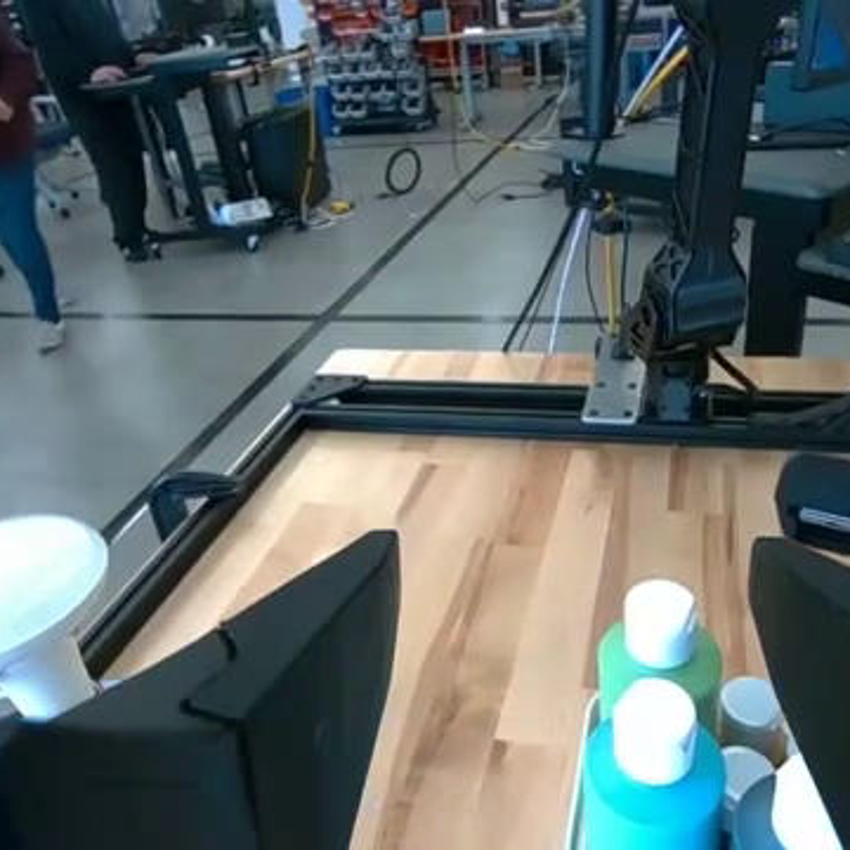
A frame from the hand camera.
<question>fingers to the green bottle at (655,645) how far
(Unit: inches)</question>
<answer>7.7</answer>
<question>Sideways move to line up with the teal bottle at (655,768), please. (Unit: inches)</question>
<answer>right: 1.5</answer>
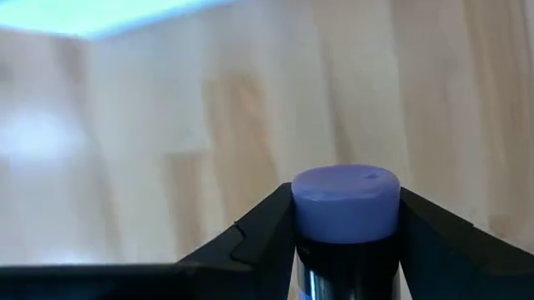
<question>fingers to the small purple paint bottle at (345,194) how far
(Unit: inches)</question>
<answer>1.0</answer>
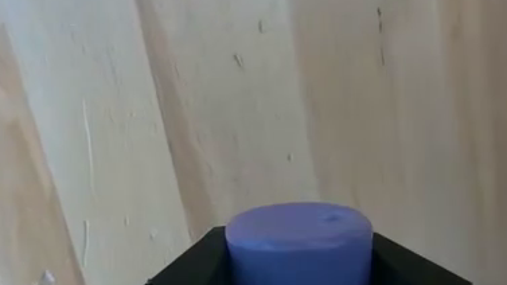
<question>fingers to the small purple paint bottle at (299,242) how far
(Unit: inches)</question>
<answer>1.0</answer>
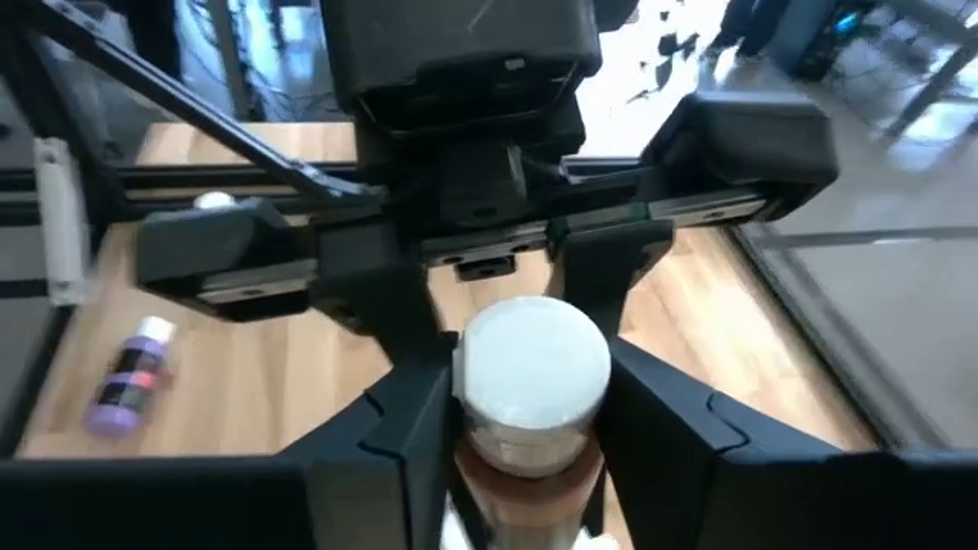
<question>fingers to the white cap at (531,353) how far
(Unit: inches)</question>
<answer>0.9</answer>
